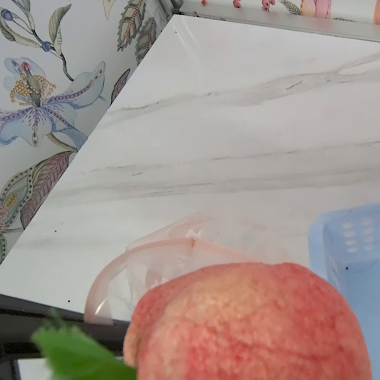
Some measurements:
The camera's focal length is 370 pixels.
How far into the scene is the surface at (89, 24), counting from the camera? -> It's roughly 60.9 centimetres from the lens.
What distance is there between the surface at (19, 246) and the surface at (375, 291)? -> Looks like 45.5 centimetres.
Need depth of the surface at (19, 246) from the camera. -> The surface at (19, 246) sits about 53.4 centimetres away.
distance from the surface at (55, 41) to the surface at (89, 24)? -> roughly 6.0 centimetres
